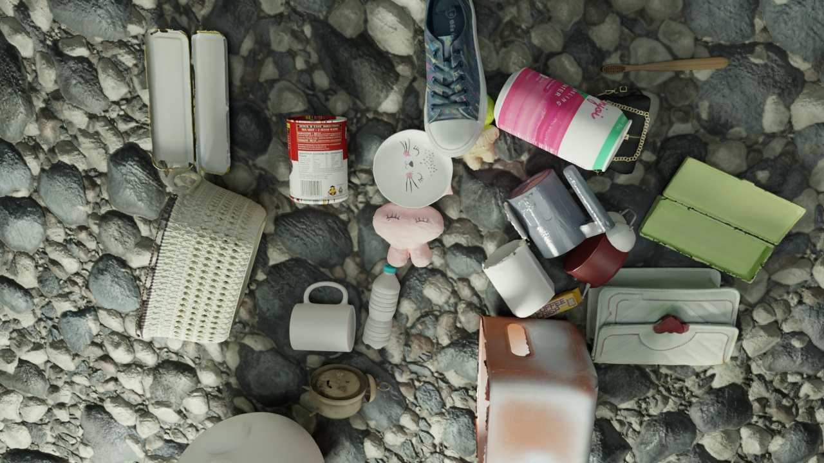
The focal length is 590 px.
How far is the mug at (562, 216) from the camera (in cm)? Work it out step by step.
Endpoints: (531, 177), (577, 245)
Actual size ≈ 11.7 cm
Size in pixels = √((577 − 531)² + (245 − 177)²) = 82 px
Depth = focal length × actual size ÷ size in pixels = 590 × 11.7 ÷ 82 = 84.2 cm
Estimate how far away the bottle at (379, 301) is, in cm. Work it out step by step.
Endpoints: (391, 265), (373, 348)
Actual size ≈ 13.4 cm
Size in pixels = √((391 − 373)² + (348 − 265)²) = 85 px
Depth = focal length × actual size ÷ size in pixels = 590 × 13.4 ÷ 85 = 93.0 cm
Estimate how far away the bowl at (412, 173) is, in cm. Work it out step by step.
Endpoints: (372, 168), (452, 168)
Actual size ≈ 11.9 cm
Size in pixels = 452 − 372 = 80 px
Depth = focal length × actual size ÷ size in pixels = 590 × 11.9 ÷ 80 = 87.8 cm
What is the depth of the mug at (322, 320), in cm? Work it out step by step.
Endpoints: (322, 281), (322, 351)
Actual size ≈ 11.3 cm
Size in pixels = 351 − 281 = 70 px
Depth = focal length × actual size ÷ size in pixels = 590 × 11.3 ÷ 70 = 95.2 cm
